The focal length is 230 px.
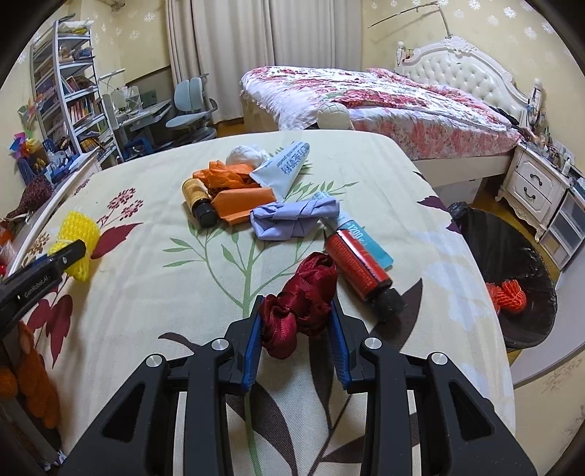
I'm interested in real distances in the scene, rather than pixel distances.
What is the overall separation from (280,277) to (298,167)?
13.9cm

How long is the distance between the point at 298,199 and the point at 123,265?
193mm

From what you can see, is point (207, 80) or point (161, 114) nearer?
point (161, 114)

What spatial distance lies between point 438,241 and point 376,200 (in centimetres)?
7.7

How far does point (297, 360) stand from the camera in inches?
4.74

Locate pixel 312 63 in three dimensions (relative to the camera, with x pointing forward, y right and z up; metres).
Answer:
(2.220, 0.221, 2.386)

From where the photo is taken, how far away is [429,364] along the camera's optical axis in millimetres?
61

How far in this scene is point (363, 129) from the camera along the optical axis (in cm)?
60.7

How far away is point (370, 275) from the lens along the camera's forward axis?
134mm

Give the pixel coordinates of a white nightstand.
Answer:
(534,190)

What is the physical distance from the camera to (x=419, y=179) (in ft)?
0.845

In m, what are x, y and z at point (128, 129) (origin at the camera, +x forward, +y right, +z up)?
(1.470, -1.580, 1.107)

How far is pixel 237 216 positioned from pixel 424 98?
116.8 centimetres

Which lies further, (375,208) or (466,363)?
(375,208)

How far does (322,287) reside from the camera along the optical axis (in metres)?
0.115

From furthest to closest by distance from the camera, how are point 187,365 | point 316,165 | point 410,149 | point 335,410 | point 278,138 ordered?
point 410,149
point 278,138
point 316,165
point 335,410
point 187,365

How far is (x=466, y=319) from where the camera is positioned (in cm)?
12.9

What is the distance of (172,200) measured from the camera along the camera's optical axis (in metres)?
0.243
